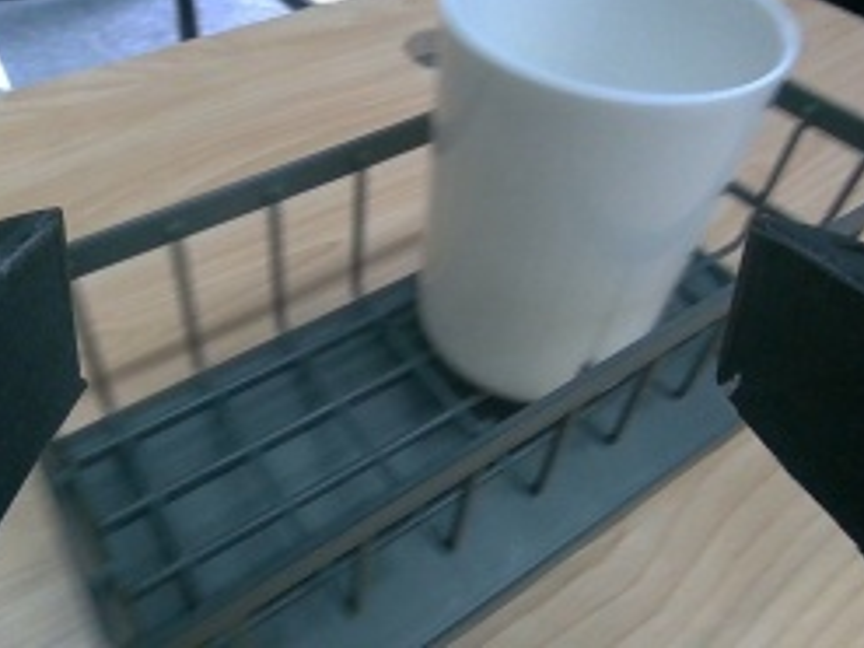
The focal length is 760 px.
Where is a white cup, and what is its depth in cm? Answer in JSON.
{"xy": [620, 47], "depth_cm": 19.3}
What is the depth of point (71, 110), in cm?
39.4
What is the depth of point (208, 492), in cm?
20.3
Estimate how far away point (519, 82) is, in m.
0.141
